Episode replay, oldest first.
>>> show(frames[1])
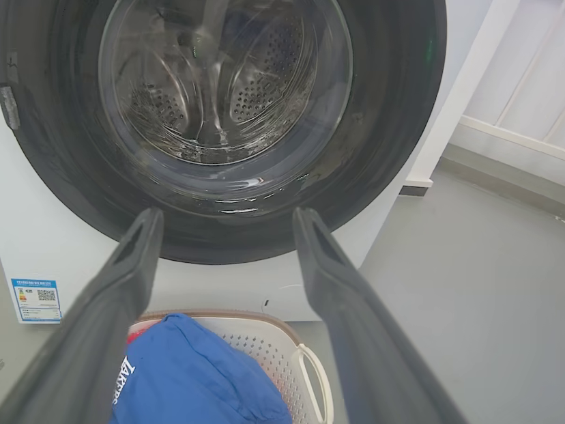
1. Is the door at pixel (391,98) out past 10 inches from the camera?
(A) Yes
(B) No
A
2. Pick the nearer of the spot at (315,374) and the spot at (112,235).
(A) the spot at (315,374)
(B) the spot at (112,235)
B
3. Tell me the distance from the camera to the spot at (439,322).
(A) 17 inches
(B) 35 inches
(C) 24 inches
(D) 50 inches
B
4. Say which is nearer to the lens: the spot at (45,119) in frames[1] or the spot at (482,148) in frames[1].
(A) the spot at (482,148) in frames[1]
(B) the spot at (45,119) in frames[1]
B
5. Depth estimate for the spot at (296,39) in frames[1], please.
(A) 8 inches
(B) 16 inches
B
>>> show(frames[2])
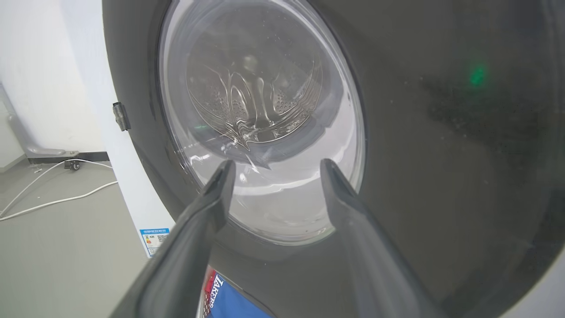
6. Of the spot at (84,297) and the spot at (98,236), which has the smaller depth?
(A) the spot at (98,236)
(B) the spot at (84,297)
B
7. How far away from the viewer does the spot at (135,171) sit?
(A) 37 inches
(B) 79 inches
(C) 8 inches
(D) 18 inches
D
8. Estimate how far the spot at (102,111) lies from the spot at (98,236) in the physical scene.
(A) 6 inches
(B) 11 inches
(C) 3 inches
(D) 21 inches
D
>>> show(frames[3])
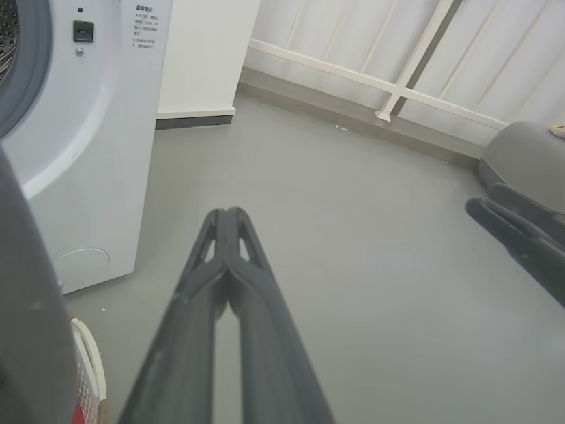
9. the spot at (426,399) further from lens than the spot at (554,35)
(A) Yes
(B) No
B
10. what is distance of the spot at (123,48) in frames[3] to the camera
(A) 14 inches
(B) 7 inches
A
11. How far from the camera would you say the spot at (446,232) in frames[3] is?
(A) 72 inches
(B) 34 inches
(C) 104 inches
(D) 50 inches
D
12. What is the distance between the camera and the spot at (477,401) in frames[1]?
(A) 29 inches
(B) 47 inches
A
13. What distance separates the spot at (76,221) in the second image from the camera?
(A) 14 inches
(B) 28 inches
B
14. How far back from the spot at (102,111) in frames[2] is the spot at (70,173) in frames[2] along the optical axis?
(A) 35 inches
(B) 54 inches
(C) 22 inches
C
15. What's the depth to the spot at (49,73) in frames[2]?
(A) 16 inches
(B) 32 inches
B
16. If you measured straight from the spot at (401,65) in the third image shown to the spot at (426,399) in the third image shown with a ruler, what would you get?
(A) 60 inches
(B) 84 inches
A
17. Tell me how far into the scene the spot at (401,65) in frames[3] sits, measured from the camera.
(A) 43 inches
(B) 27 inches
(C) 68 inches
C
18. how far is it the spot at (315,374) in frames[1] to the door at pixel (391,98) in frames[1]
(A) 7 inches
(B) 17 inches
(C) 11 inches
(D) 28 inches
B
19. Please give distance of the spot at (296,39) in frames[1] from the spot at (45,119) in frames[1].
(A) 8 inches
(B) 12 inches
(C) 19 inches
B
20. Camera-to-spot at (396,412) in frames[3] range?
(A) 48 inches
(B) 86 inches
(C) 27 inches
C
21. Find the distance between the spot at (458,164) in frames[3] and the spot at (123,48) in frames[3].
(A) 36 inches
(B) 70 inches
B
